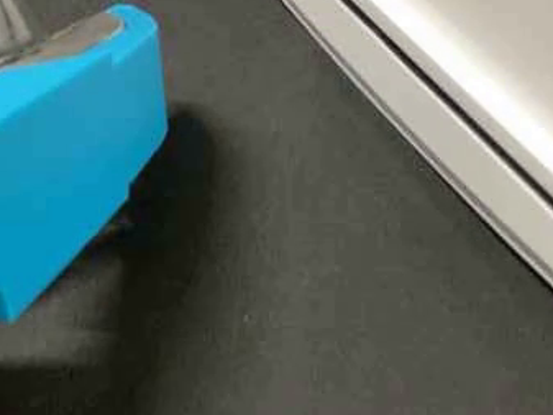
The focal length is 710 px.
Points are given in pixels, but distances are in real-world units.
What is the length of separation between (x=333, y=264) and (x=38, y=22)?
0.419ft

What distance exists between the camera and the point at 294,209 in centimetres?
19.0

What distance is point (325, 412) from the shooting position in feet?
0.513

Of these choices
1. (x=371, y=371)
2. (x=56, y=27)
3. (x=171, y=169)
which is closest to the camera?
(x=371, y=371)

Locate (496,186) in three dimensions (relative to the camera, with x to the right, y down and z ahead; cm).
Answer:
(5.4, -0.5, 17.7)

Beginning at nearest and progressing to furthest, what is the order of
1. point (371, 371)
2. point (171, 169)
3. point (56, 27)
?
point (371, 371)
point (171, 169)
point (56, 27)

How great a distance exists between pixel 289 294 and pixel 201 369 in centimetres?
2.8

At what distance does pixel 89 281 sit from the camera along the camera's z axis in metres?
0.172

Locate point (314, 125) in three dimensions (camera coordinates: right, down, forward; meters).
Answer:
(0.011, -0.024, 0.210)

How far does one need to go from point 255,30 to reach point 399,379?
12.7 cm

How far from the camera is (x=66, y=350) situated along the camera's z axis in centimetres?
16.1

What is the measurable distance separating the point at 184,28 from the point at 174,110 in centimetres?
3.9

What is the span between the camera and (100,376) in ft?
0.518

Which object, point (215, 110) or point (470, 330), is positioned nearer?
point (470, 330)

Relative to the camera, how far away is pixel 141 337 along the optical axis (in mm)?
164

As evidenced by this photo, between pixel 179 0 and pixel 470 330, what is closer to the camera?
pixel 470 330

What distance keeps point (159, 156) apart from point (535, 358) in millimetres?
109

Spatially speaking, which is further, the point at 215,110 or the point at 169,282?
the point at 215,110

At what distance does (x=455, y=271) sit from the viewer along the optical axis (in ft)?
0.594

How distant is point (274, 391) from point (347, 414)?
0.016m

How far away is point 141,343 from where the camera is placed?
16.3 cm

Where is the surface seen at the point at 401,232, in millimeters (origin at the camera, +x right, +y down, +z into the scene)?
(33, 6, 188)

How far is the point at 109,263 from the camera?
0.577ft
